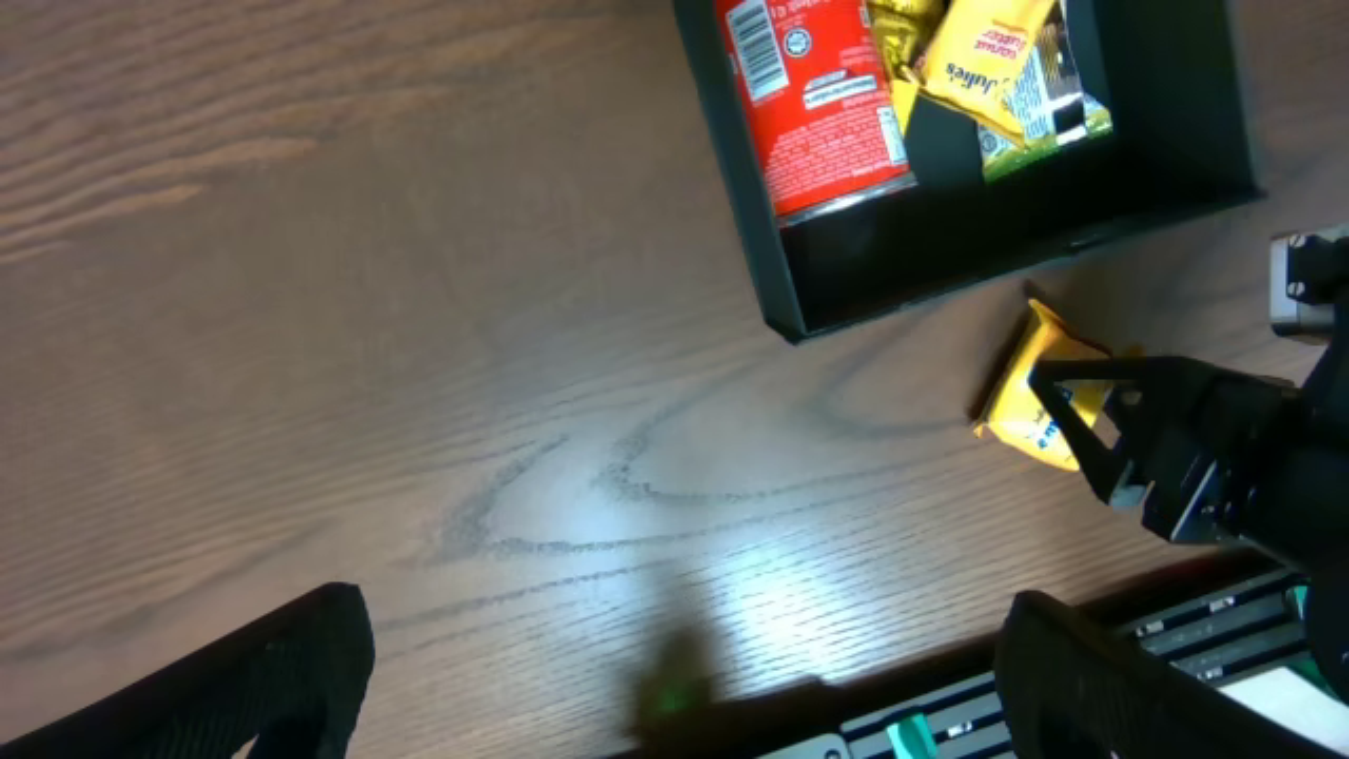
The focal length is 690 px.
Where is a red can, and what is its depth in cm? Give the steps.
Location: (797, 41)
Edge pixels: (749, 113), (883, 75)
Size in the image = √((883 − 749)² + (113 − 75)²) = 139 px
True size ≈ 5.6 cm
Depth = focal length × true size / size in the image = 690 × 5.6 / 139 = 27.8 cm
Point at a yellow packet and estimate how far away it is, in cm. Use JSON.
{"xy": [1019, 420], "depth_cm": 34.7}
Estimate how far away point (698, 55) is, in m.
0.311
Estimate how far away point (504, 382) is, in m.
0.361
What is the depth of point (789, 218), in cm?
29.0
